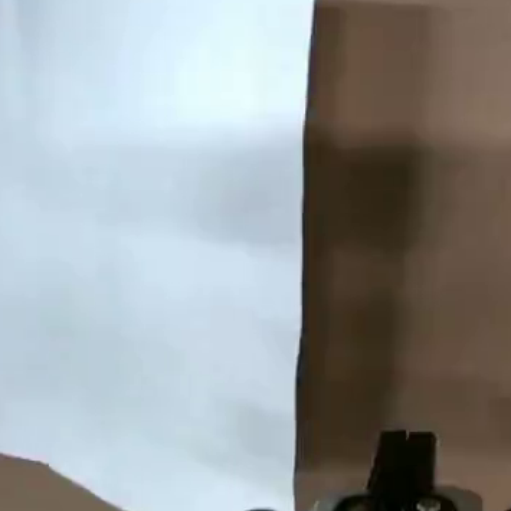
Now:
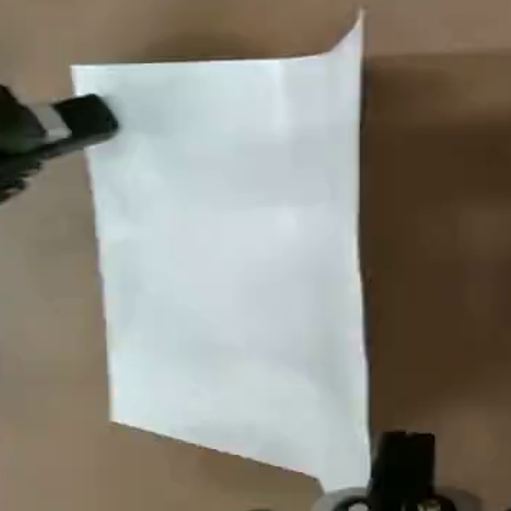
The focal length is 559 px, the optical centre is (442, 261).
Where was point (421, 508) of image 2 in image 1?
on the gripper
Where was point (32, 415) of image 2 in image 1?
out of view
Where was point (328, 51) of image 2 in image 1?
out of view
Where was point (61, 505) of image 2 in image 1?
out of view
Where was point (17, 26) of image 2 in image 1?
out of view
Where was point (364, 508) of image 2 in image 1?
on the gripper
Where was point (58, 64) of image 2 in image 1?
out of view
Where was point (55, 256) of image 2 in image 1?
out of view
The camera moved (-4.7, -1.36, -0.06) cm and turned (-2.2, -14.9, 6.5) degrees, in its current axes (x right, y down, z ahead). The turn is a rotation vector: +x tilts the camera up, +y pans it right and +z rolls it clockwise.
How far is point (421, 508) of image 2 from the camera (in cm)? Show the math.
Match in image 1: it moves with the camera, so can't triangulate
Depth ≈ 10.7 cm
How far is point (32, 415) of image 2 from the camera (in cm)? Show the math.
Match in image 1: out of view, so can't triangulate
Depth ≈ 41.4 cm
